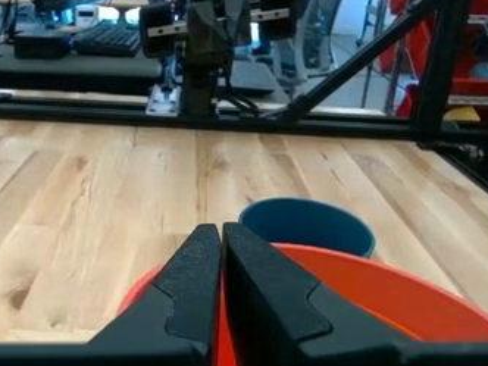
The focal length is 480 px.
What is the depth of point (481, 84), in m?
2.149
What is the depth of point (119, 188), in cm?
55.1
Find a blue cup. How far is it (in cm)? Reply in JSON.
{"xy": [290, 219], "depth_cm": 31.6}
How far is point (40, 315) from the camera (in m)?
0.348
